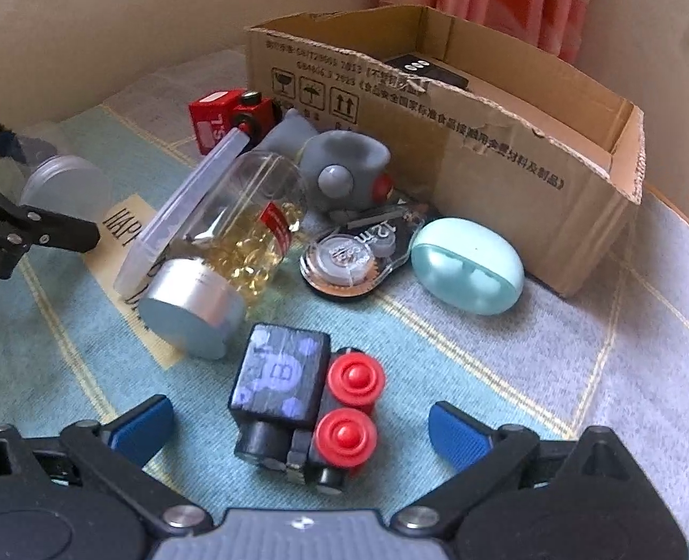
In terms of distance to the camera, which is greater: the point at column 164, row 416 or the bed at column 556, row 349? The bed at column 556, row 349.
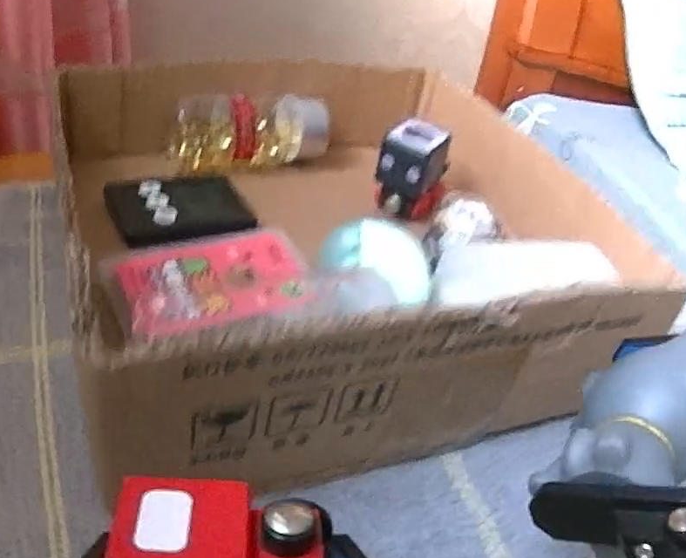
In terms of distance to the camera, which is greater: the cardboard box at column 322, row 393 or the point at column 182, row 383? The cardboard box at column 322, row 393.
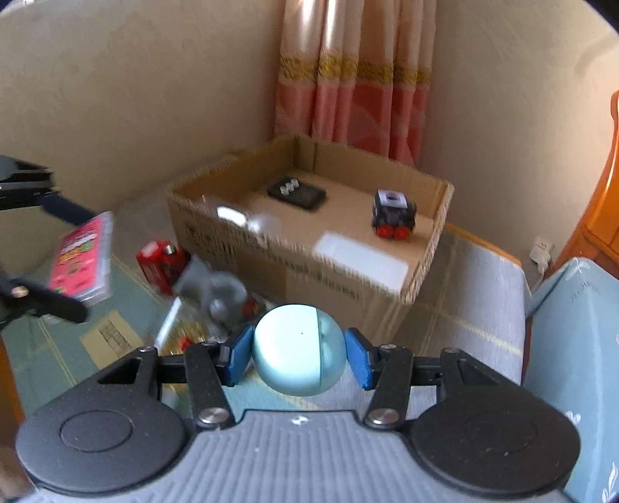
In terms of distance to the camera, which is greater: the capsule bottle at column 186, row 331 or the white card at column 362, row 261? The white card.
